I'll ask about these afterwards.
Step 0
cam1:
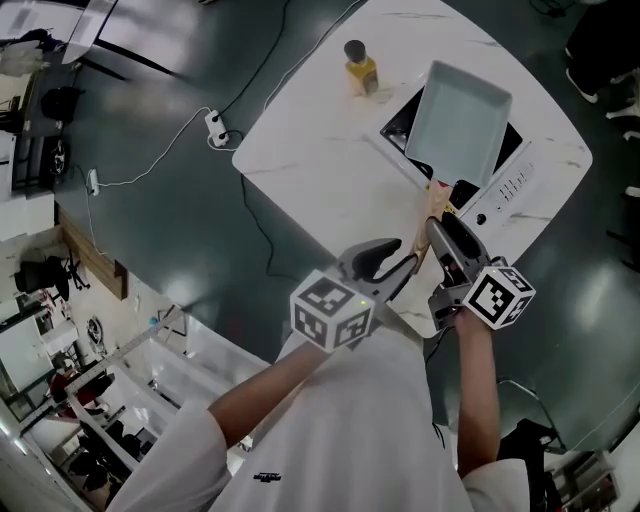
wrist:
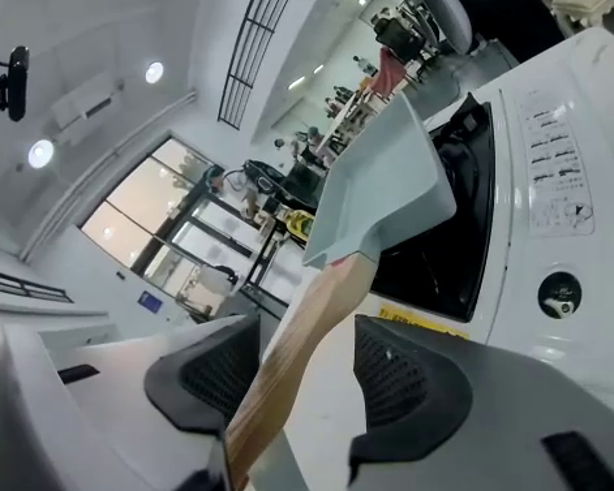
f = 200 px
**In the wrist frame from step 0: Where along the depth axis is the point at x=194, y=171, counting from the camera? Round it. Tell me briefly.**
Estimated at 4.2 m.

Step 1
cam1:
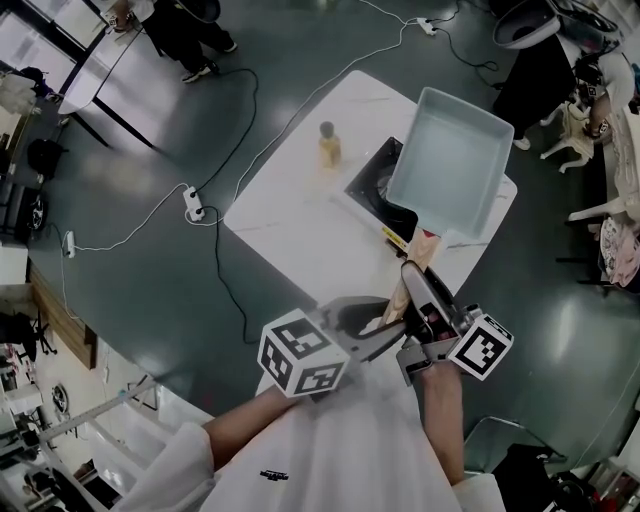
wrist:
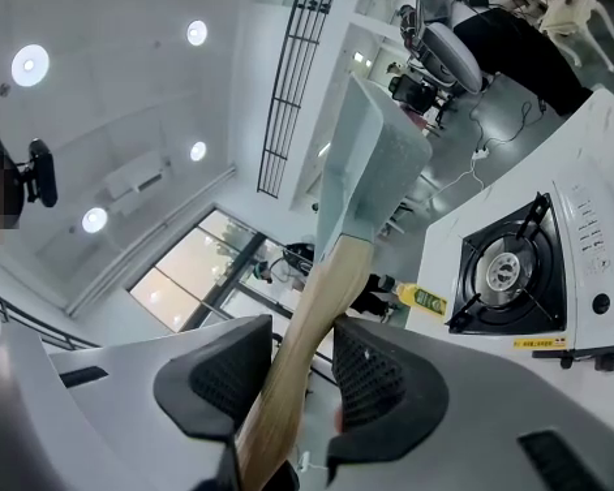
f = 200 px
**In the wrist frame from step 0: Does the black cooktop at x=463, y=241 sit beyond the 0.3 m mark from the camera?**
no

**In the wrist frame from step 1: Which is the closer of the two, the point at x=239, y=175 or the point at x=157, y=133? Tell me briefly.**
The point at x=157, y=133 is closest.

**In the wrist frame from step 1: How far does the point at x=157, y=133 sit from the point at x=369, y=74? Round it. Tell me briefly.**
~5.0 m

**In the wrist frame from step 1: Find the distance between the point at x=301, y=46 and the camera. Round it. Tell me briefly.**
Roughly 2.8 m.

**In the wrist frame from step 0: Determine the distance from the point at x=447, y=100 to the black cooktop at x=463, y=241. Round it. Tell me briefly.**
I'd say 2.4 m.

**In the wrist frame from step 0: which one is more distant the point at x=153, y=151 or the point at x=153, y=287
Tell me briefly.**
Looks like the point at x=153, y=151.

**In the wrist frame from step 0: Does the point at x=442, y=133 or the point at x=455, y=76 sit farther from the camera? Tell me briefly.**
It's the point at x=455, y=76.

